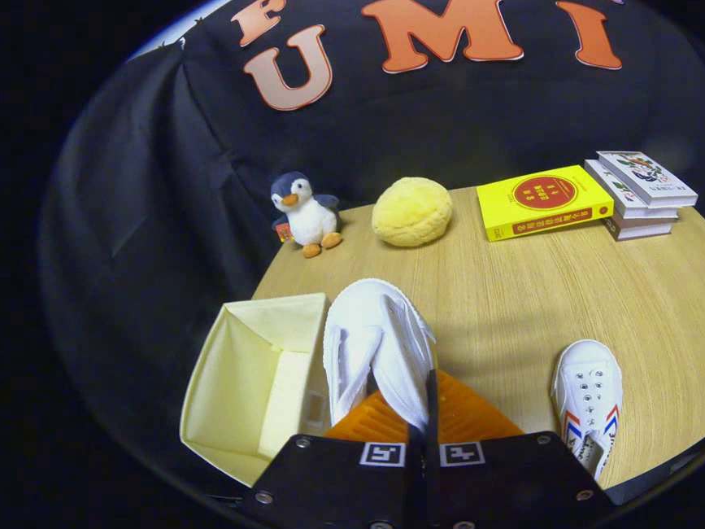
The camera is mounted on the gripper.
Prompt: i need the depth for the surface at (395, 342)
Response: 123mm.

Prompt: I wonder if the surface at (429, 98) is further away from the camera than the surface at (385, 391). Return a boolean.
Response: True

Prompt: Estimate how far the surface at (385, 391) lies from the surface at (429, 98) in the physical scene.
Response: 705mm.

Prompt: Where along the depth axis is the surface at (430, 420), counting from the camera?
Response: 87mm.

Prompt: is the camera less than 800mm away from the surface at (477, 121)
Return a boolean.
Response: True

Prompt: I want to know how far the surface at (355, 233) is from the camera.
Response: 652mm.

